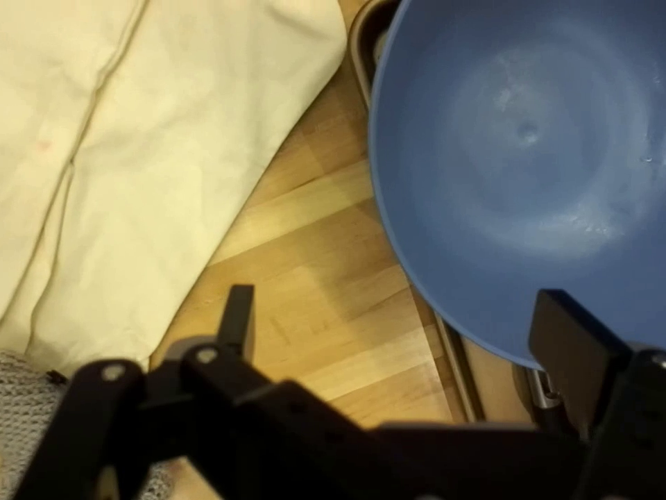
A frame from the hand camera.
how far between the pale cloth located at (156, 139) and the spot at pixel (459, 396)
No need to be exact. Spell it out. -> three hundred three millimetres
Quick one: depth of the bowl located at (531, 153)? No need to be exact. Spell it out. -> three hundred seventy-two millimetres
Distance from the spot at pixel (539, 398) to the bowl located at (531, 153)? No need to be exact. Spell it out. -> one hundred eighty-seven millimetres
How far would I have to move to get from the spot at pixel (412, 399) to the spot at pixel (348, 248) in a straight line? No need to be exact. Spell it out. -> one hundred thirty-seven millimetres
